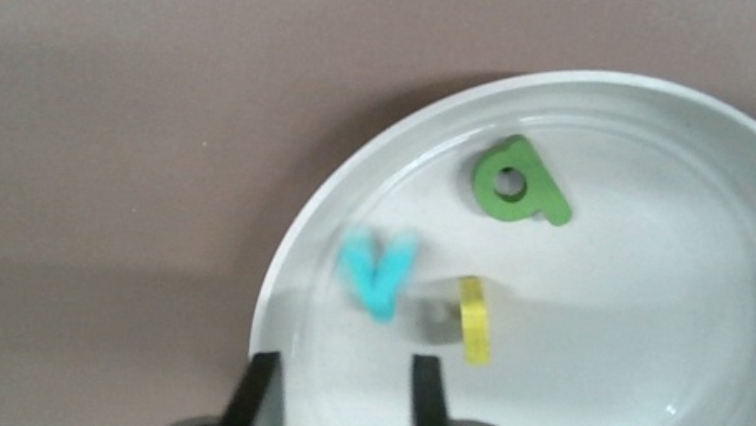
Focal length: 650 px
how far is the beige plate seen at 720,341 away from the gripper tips Approx. 5.6 inches
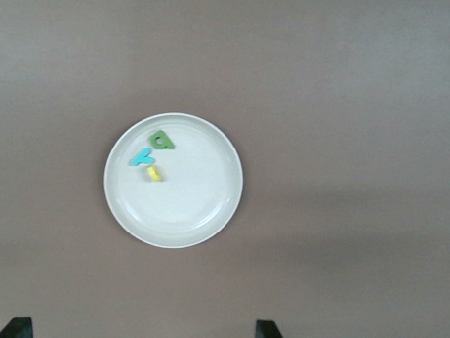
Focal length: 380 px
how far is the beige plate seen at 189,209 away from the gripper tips Approx. 16.2 inches
